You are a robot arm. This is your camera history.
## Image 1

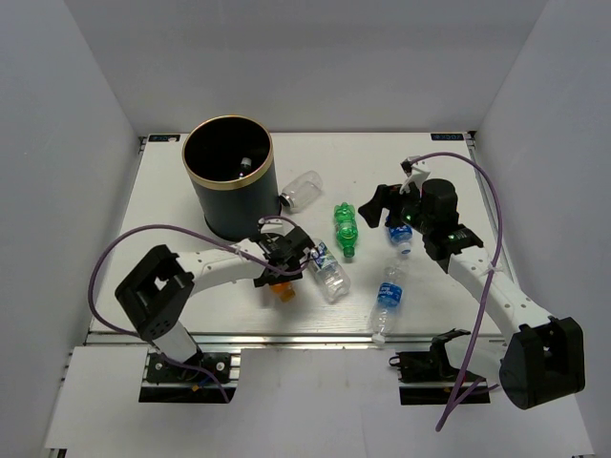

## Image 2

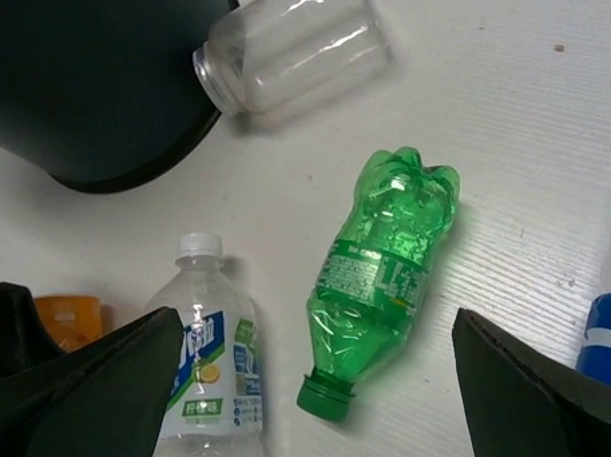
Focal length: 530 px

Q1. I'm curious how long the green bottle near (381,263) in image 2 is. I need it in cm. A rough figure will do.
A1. 15

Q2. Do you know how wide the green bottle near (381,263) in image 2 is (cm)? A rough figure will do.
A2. 6

